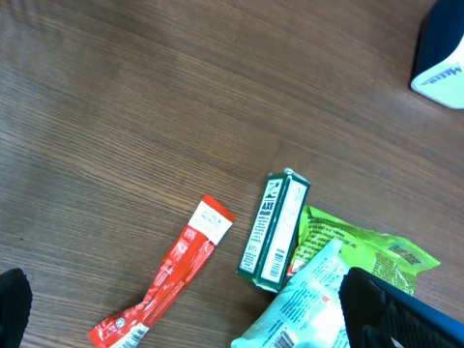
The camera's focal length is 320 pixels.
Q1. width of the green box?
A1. I'd say 3.7 cm.

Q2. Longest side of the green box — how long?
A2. Approximately 9.7 cm.

